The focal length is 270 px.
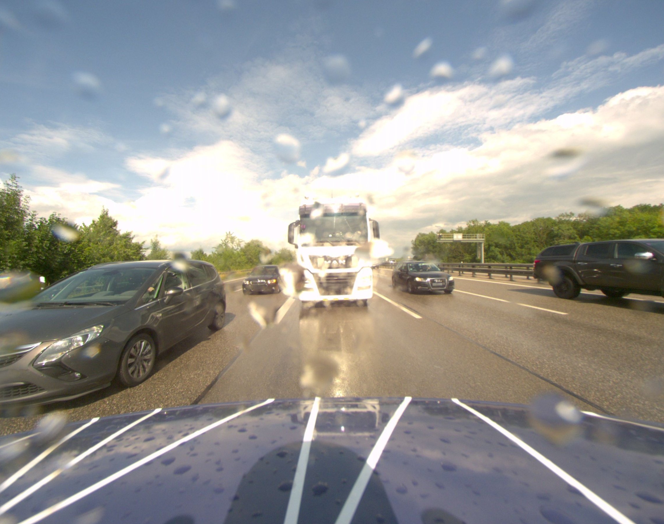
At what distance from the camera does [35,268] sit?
11959 millimetres

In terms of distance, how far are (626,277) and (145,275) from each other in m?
11.3

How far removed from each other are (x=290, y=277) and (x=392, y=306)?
1907 centimetres

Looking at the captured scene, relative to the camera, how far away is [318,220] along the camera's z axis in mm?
8618

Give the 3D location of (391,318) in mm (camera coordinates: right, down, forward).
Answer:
(1641, 1560, 7498)

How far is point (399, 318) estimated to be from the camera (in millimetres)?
7384

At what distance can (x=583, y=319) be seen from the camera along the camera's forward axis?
22.4 feet

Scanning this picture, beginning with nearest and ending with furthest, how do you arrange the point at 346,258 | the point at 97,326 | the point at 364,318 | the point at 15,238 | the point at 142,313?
the point at 97,326, the point at 142,313, the point at 364,318, the point at 346,258, the point at 15,238

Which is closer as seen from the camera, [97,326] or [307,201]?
[97,326]

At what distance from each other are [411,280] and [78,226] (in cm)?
3180

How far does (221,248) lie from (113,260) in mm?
31569

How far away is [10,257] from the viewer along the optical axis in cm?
1070

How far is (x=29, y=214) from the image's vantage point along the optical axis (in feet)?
39.2

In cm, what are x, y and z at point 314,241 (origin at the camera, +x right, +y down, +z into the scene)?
(-65, -74, 965)

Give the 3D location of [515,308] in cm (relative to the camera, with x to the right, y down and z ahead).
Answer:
(552, 141, 834)

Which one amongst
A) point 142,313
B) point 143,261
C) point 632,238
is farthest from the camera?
point 632,238

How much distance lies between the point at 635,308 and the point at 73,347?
490 inches

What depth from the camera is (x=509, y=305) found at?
28.9 ft

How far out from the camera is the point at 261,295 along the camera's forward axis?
13.3 meters

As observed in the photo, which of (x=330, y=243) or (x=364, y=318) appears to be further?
(x=330, y=243)

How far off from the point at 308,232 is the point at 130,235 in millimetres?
17641

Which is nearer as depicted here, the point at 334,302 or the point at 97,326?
the point at 97,326

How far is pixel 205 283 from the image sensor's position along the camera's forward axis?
18.7 feet
